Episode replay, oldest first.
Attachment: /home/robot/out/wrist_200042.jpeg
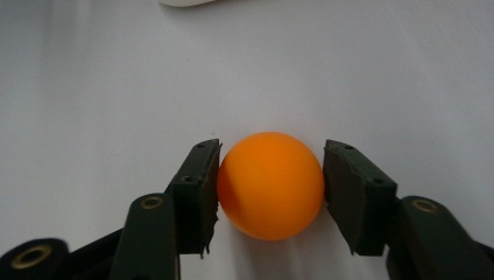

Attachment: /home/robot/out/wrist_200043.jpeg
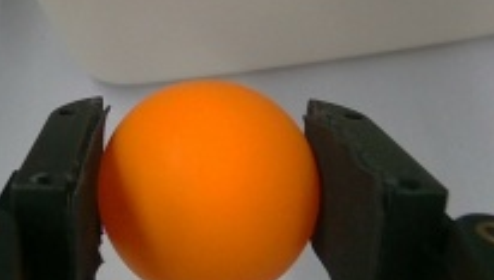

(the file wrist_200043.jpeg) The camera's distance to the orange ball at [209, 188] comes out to 3 in.
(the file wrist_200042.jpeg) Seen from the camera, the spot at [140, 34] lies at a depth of 7 in.
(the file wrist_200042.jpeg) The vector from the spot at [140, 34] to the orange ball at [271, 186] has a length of 6 in.
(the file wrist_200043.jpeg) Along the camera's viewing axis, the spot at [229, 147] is 3 in out.
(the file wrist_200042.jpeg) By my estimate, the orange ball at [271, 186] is 3 in from the camera.
